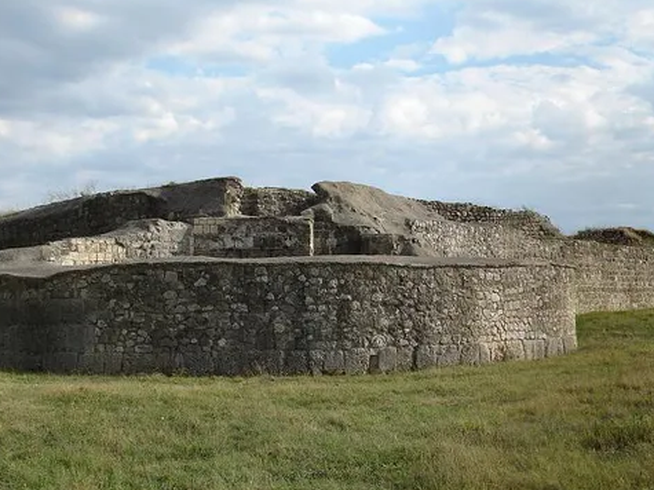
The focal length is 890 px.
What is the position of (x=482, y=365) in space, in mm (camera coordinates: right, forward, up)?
(2492, 14479, -1943)

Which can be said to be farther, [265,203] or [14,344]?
[265,203]

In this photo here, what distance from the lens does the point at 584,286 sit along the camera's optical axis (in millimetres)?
29629

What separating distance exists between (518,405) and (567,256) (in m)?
19.3

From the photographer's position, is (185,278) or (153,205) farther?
(153,205)

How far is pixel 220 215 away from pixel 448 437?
10632mm

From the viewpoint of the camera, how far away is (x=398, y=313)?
45.6ft

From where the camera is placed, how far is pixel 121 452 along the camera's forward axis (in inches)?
310

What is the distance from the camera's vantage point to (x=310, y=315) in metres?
13.4

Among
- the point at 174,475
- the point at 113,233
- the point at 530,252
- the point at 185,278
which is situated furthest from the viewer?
the point at 530,252

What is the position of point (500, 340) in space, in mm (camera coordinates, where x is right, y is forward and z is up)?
(2946, 15360, -1637)

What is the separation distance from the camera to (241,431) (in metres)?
8.88

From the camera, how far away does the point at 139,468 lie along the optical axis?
23.9 feet

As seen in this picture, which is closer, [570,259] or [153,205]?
[153,205]

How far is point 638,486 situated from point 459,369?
734 cm

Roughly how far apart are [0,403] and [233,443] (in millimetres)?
3160

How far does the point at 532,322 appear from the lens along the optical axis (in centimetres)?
1624

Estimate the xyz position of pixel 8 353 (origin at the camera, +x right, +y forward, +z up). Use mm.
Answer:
(-4905, 13593, -1671)

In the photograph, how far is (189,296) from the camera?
1333 cm

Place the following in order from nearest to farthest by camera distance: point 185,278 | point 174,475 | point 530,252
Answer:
point 174,475
point 185,278
point 530,252

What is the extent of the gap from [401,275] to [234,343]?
2794 millimetres

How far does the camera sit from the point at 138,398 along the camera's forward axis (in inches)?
413

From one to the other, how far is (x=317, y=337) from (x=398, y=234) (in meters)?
5.27
